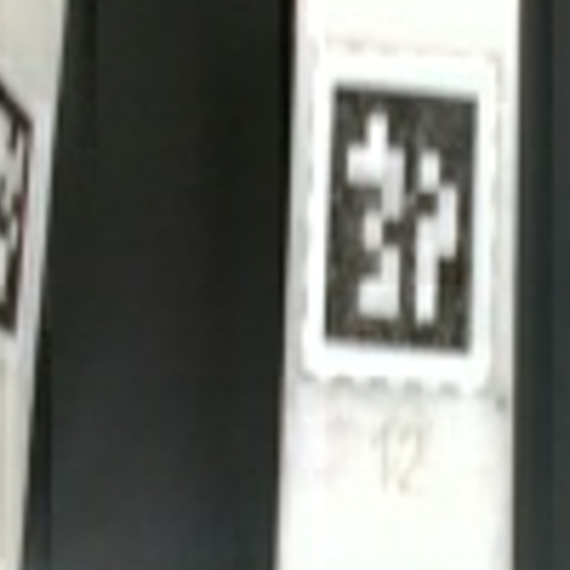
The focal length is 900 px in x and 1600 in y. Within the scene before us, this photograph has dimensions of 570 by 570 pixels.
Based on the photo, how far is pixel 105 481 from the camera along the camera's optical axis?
15.2cm

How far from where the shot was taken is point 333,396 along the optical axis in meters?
0.12

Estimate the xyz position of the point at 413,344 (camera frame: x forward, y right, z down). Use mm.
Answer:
(116, 17, 4)

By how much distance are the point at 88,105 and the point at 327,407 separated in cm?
6.3

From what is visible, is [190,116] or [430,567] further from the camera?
[190,116]

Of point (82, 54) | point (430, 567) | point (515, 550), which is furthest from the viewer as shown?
point (82, 54)

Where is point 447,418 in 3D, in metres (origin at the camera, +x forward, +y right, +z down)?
(0.114, 0.021, 0.010)

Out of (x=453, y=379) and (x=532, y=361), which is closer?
(x=453, y=379)

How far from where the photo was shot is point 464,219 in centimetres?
11.7

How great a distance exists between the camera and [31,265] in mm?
154

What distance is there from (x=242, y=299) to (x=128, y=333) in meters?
0.02

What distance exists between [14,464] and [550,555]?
0.280 ft

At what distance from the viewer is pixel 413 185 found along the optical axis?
0.12 meters

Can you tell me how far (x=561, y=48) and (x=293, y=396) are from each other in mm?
62

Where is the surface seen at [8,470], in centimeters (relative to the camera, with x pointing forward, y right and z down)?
(14.8, -4.2, 1.6)

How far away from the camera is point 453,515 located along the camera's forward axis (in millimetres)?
113

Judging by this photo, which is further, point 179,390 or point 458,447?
point 179,390

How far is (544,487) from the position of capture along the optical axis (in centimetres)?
14.0

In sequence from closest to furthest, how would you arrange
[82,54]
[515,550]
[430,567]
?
[430,567]
[515,550]
[82,54]

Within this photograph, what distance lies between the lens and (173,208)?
15.5 cm

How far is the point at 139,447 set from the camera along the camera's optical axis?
0.15 m

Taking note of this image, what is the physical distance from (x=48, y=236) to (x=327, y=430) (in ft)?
0.20

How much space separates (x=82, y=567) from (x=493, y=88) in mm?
79
